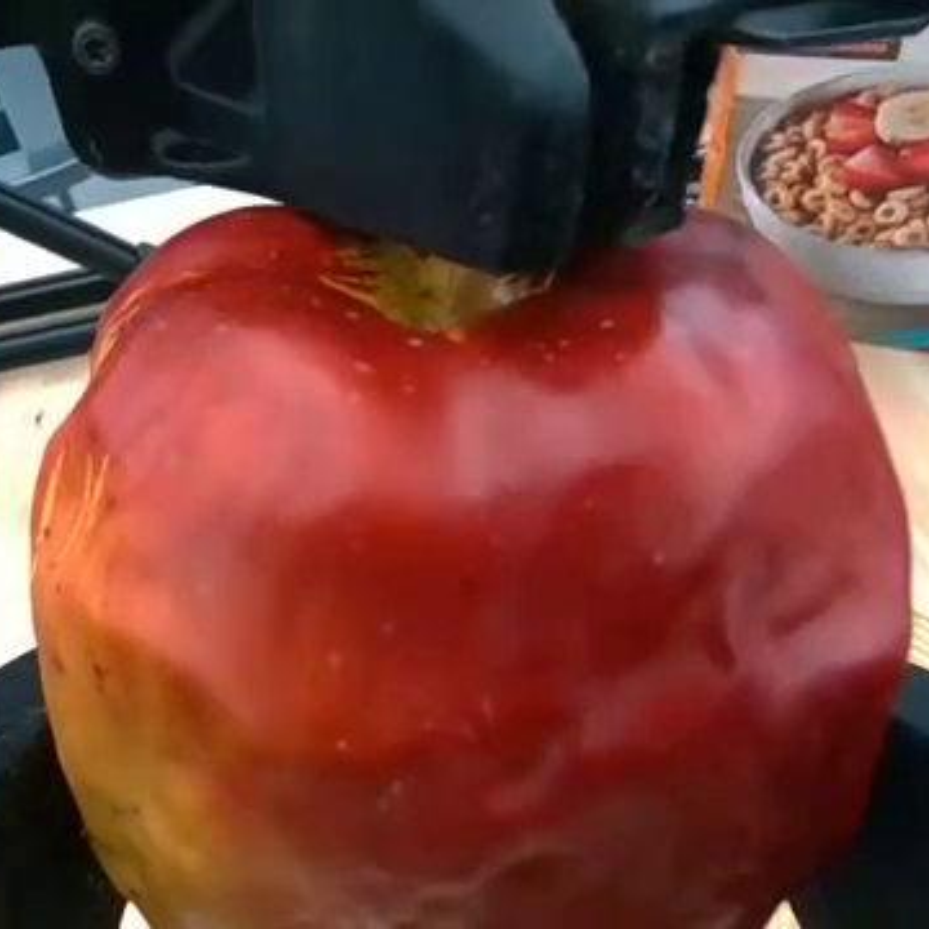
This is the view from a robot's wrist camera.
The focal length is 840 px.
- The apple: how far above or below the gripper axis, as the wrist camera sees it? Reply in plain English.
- Approximately 2.9 cm up.
